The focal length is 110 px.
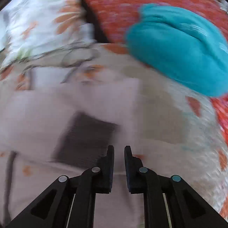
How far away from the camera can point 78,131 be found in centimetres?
14.7

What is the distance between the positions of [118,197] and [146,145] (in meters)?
0.090

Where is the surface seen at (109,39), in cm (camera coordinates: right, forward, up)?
(-2.1, 36.2, 30.2)

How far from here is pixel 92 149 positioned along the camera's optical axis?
13.6cm

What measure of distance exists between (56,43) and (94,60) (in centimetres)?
17.6

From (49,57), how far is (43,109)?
0.726 ft

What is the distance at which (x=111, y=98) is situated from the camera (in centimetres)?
17.9

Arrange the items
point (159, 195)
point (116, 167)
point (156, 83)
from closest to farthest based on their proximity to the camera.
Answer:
point (159, 195), point (116, 167), point (156, 83)

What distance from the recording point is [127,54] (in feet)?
0.949

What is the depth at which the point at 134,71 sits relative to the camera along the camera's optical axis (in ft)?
0.803

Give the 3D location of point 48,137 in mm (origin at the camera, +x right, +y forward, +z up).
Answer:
(-100, 138, -33)

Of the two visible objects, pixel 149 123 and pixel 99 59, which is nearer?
pixel 149 123

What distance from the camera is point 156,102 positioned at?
207mm

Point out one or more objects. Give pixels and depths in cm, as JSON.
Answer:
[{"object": "grey cuff", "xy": [85, 138], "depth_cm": 14.2}]

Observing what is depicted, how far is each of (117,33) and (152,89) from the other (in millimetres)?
294

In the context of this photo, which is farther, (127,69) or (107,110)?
(127,69)

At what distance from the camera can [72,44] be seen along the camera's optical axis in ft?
0.947

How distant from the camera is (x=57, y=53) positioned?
0.278 m
